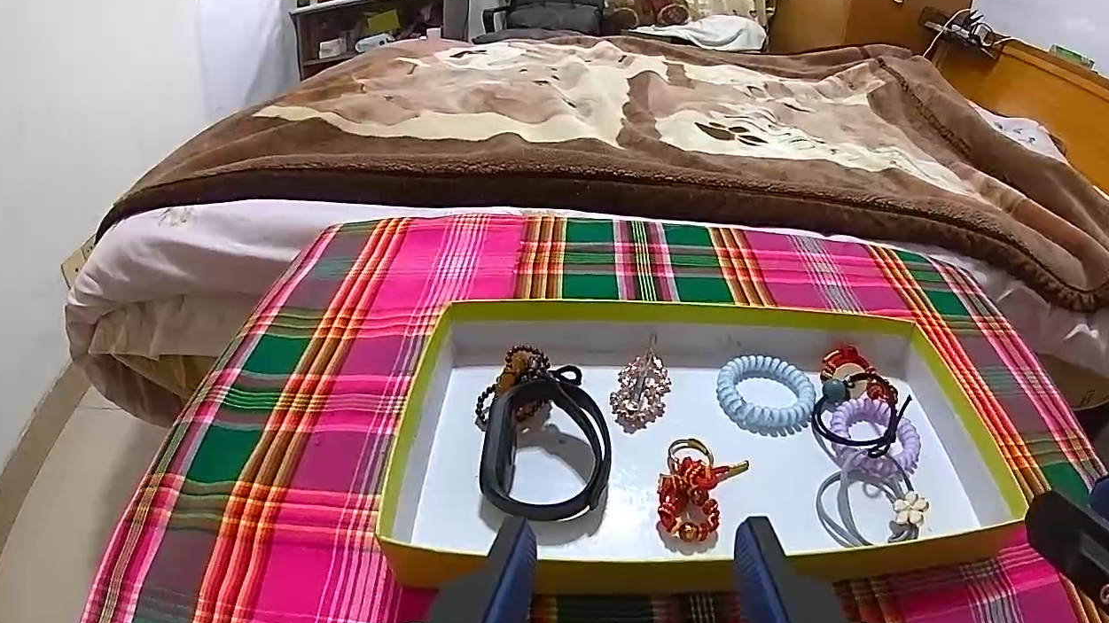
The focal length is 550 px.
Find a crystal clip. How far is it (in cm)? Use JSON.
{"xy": [642, 385], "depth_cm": 27.8}
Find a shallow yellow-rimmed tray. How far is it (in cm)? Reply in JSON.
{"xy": [436, 352], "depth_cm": 25.6}
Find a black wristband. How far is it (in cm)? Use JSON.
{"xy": [544, 460], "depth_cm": 24.3}
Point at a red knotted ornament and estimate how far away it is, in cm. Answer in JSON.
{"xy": [691, 495], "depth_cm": 22.5}
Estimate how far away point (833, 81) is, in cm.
135.5
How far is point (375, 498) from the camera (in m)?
0.22
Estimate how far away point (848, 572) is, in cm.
20.2
